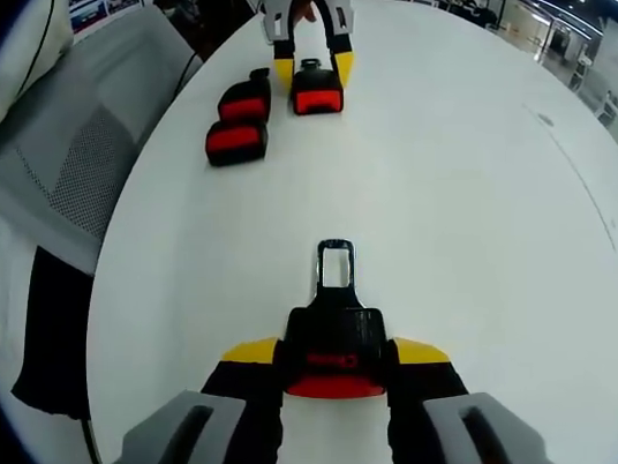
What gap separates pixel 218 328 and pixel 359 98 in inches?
10.66

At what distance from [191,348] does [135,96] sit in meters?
0.357

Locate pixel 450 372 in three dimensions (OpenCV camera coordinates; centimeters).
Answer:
(5.2, 5.2, 6.9)

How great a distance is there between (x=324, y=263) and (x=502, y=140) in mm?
271

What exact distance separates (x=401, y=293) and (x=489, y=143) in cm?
21.8

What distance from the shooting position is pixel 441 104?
0.252 m

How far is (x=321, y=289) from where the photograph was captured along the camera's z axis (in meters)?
0.135

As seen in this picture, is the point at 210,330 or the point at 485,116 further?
the point at 485,116

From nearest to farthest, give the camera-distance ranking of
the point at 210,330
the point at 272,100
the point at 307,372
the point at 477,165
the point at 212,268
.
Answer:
the point at 307,372
the point at 210,330
the point at 212,268
the point at 477,165
the point at 272,100

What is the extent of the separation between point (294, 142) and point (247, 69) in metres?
0.238

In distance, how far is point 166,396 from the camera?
10.9 cm

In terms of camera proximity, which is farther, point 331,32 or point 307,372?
point 331,32

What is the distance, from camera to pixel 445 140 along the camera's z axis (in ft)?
0.693

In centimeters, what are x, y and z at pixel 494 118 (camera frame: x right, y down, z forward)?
(25.6, -16.4, 24.4)

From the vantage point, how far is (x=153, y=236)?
0.566 feet

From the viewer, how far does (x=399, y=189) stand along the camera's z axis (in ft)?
0.586

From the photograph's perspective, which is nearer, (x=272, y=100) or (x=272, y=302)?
(x=272, y=302)

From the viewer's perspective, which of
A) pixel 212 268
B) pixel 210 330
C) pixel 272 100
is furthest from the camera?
pixel 272 100

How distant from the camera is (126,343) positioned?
0.127 m

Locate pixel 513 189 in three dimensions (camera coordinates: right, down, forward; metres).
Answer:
(0.198, -0.044, 0.175)

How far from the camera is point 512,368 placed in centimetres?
10.0

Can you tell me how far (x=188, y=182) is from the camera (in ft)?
0.654

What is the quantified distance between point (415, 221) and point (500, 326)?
0.322 feet
